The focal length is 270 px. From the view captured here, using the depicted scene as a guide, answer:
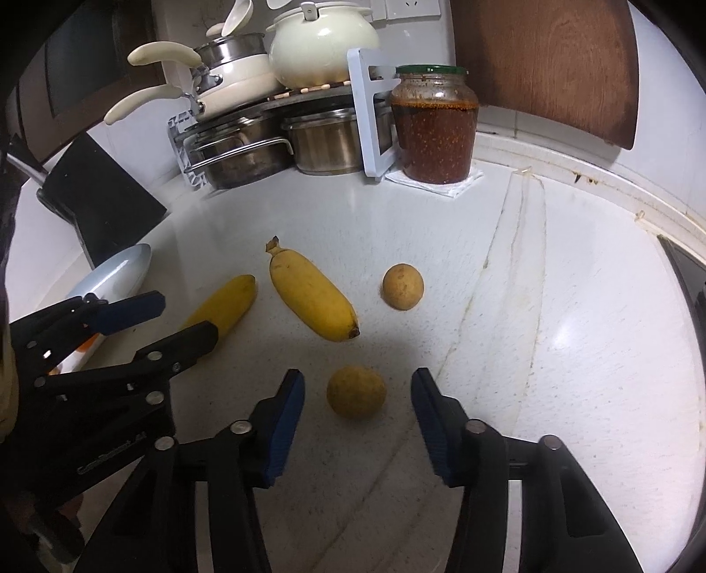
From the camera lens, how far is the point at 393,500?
0.097m

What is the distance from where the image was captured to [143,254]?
0.256 metres

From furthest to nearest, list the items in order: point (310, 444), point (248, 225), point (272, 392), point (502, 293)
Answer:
point (248, 225) > point (502, 293) > point (272, 392) > point (310, 444)

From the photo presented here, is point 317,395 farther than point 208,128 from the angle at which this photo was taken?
No

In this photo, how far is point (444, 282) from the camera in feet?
0.603

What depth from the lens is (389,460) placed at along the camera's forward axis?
11.1 cm

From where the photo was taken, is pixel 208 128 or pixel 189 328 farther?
pixel 208 128

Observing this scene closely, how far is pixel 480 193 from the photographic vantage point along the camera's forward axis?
27.1 cm

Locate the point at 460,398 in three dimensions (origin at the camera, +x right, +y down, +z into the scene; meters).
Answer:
(0.053, 0.049, 0.126)

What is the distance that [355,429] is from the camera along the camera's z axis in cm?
12.3

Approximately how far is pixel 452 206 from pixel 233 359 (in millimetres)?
241

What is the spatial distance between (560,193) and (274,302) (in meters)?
0.370

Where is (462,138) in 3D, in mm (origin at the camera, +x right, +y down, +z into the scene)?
(116, -181, 243)

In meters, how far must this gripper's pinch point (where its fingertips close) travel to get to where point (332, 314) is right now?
0.039

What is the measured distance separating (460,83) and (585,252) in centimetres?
21.6

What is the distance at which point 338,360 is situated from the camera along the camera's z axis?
15.3 centimetres

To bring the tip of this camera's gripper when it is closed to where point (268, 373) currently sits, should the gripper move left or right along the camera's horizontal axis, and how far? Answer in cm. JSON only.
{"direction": "left", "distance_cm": 5.3}

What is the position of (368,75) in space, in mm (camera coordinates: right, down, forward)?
(12, -235, 208)

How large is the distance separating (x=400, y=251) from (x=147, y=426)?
7.86 inches

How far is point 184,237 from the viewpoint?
0.999 ft

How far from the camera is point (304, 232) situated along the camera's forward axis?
9.96 inches

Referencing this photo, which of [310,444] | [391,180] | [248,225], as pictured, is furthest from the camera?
[391,180]

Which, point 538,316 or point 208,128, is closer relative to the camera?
point 538,316

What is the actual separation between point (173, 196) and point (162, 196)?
27 millimetres

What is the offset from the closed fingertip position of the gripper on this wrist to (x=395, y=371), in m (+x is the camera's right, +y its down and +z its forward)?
(0.020, 0.001, 0.014)

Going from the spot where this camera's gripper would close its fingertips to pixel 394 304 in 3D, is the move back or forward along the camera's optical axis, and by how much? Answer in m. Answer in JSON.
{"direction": "forward", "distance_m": 0.039}

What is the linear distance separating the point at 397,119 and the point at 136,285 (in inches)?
12.99
